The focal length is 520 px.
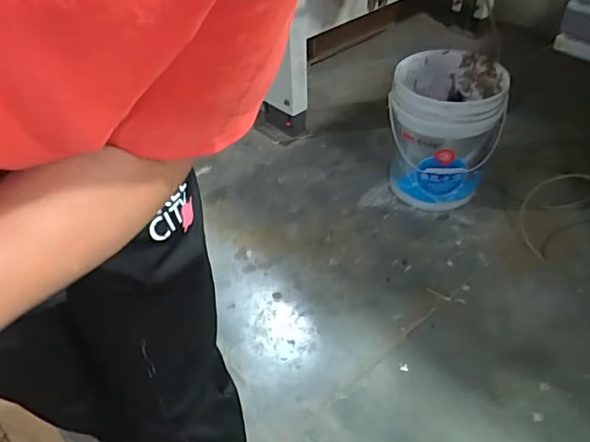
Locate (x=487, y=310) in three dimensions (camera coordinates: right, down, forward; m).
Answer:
(0.465, 0.217, 1.246)

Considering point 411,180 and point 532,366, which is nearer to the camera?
point 532,366

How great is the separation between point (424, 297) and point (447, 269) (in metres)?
0.12

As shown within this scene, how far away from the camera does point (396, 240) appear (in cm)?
146.7

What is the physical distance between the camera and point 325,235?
145.4 cm

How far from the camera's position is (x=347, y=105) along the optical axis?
81.80 inches

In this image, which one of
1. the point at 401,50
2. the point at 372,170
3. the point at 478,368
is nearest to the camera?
the point at 478,368

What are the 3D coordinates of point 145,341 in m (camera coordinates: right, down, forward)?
(-0.159, 0.129, 0.550)

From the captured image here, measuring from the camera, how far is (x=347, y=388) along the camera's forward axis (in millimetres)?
1142

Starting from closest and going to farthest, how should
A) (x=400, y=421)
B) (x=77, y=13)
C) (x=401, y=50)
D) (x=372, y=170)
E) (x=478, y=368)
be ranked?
1. (x=77, y=13)
2. (x=400, y=421)
3. (x=478, y=368)
4. (x=372, y=170)
5. (x=401, y=50)

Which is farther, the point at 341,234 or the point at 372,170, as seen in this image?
the point at 372,170

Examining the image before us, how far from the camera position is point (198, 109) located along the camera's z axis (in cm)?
26.4

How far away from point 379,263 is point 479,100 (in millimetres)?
516

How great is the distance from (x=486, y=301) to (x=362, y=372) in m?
0.35

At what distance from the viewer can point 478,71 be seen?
1.44 metres

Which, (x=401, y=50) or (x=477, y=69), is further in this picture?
(x=401, y=50)

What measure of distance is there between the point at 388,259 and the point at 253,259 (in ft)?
1.23

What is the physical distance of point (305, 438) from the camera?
41.32 inches

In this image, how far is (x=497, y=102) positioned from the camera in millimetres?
1318

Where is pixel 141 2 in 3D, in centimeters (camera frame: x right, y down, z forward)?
(-5.3, -7.5, 17.7)

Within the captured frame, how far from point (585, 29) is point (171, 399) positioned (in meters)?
0.86

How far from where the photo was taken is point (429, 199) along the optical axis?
59.26 inches

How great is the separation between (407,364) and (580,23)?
759 mm
